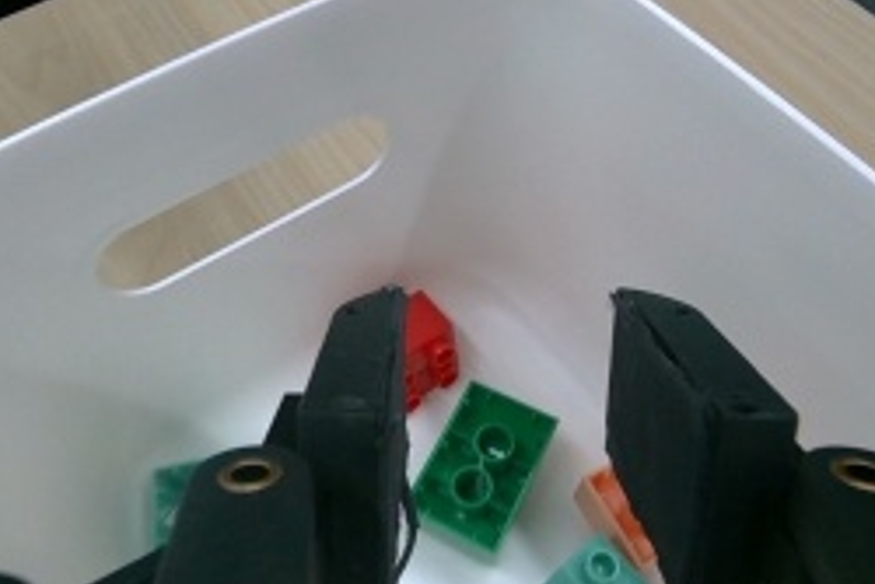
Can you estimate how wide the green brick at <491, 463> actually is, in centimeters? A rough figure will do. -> 3 cm
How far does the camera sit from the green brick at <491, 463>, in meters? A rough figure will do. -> 0.24 m
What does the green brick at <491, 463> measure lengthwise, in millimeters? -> 46 mm
